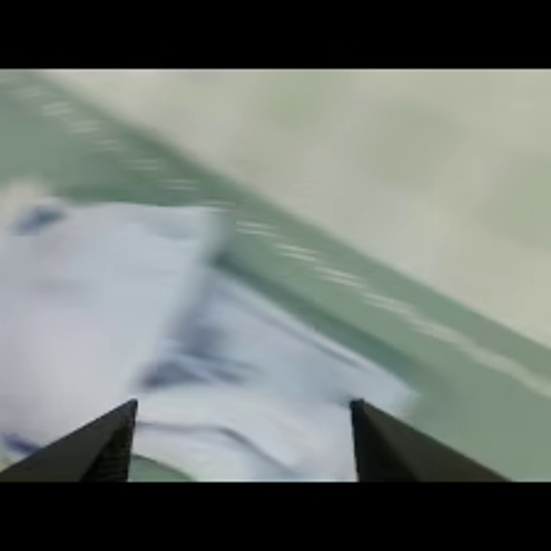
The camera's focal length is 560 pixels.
Query: Tell me the distance from the viewpoint to the spot at pixel (33, 173). Answer in mm. No need to be exact. Say it as you would aloud.
Result: four hundred seventy-one millimetres
Query: Could you estimate how far the spot at pixel (429, 261) is from the camera (mm)? No need to be exact. Say it as you would aloud.
Result: three hundred fourteen millimetres
Query: Depth to the spot at pixel (387, 431), please. Answer in mm. No need to be exact. Say it as you would aloud.
Result: one hundred sixty-five millimetres
Query: what's the real distance the spot at pixel (291, 170) to the spot at pixel (426, 360)
Answer in mm. No need to be exact. Say it as you would aloud.
Result: one hundred thirty-nine millimetres
Query: The spot at pixel (451, 138) vs the spot at pixel (291, 170), which is nearer the lens?
Result: the spot at pixel (451, 138)
Query: In three-dimensional space, how far apart are the spot at pixel (429, 261) and the spot at pixel (387, 431) (mm)? No need to be exact. Say it as you would aloud.
Result: one hundred seventy-three millimetres
Query: What's the camera depth reading for the spot at pixel (301, 377) (mm)? No need to be exact. Say it as you would aloud.
Result: three hundred seventy-one millimetres
